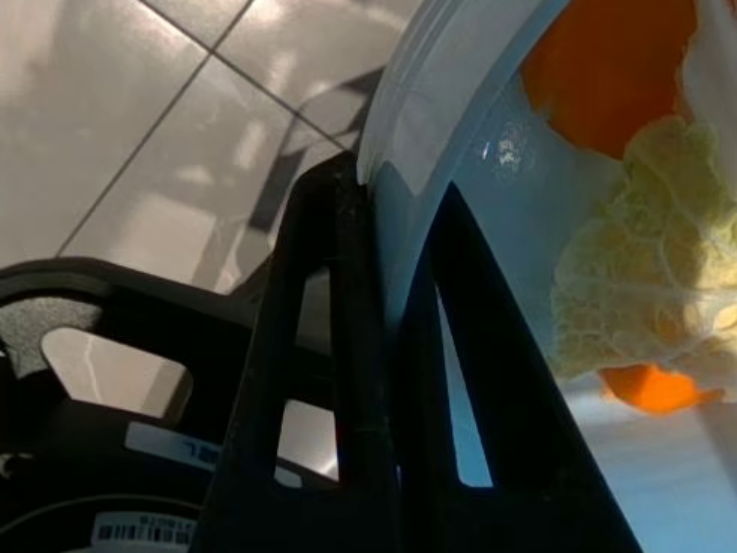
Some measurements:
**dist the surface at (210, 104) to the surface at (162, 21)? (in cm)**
6.7

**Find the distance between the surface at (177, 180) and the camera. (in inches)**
28.5

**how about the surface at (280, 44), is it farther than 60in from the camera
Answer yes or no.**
No.

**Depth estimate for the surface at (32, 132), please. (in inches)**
27.5

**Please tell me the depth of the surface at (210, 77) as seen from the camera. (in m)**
0.683

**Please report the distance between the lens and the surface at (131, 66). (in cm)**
67.7

